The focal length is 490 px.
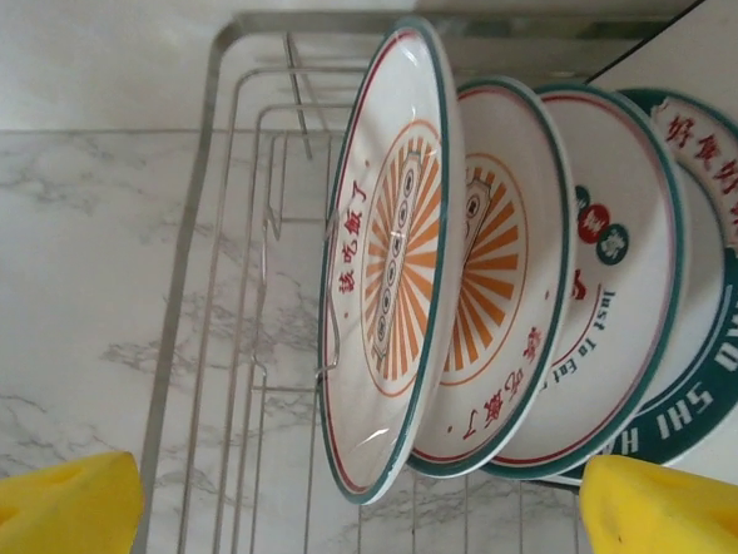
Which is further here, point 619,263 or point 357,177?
point 357,177

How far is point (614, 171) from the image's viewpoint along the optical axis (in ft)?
0.642

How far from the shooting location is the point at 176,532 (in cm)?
29.7

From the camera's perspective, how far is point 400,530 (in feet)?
0.968

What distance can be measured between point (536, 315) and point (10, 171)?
0.390 metres

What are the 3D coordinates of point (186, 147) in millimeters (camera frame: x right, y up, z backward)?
(-137, 97, -366)

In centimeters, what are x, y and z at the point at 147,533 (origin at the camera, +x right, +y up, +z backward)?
(-13.7, -15.8, -29.5)

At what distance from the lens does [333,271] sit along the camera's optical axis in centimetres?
31.1

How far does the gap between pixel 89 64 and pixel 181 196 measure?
98 millimetres

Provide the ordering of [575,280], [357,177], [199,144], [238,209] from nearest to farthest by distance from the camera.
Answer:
[575,280]
[199,144]
[357,177]
[238,209]

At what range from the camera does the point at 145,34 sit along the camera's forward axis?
0.274 metres

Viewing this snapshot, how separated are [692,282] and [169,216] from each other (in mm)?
316

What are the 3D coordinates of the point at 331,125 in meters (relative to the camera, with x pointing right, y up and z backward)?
(-0.026, 0.106, -0.347)

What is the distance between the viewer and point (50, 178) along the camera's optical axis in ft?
1.183

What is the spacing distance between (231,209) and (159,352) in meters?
0.110

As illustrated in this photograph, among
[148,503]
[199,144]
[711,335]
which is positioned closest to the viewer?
[711,335]

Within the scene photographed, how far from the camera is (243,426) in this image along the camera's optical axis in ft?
1.021

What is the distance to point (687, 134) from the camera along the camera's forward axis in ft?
0.659

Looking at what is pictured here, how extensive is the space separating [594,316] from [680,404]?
45 millimetres

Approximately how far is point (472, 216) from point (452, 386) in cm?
7.9

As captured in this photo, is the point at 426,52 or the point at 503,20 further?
the point at 503,20

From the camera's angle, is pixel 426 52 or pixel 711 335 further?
pixel 711 335

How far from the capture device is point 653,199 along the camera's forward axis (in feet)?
0.571
